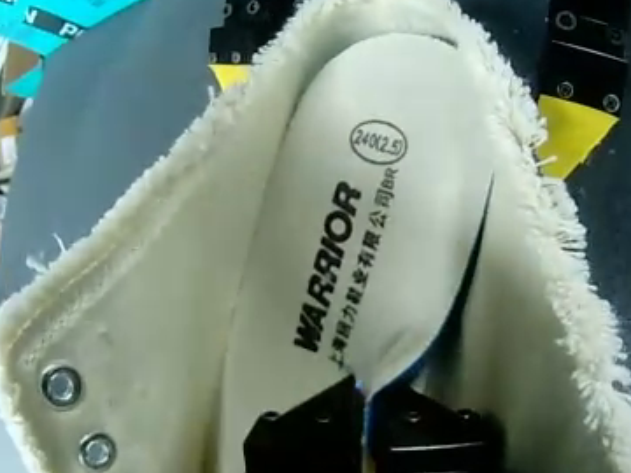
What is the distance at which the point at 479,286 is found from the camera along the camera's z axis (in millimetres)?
85

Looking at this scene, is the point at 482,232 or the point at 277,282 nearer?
the point at 482,232

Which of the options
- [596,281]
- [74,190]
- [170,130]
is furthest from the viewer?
[74,190]

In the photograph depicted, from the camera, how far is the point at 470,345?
8.7 centimetres

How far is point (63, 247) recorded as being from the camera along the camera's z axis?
0.761 ft

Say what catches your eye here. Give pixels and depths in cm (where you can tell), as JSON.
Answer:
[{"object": "white insole", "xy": [358, 204], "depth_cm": 10.0}, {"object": "shoe", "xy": [144, 328]}]

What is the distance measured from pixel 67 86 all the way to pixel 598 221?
405mm

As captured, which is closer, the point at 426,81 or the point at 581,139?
the point at 581,139

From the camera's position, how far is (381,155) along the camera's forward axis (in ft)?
0.32

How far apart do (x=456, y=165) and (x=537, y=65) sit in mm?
58

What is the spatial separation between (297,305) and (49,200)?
27.7 centimetres

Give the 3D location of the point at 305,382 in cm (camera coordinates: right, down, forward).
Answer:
(-0.4, 4.3, 10.3)

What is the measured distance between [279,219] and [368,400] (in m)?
0.06

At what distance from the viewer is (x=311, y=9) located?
8.3cm

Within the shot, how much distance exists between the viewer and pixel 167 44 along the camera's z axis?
199 millimetres

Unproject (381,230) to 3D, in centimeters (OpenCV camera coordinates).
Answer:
(1.8, -0.2, 9.9)

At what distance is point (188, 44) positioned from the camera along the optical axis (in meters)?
0.19

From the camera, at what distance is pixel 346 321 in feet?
0.33
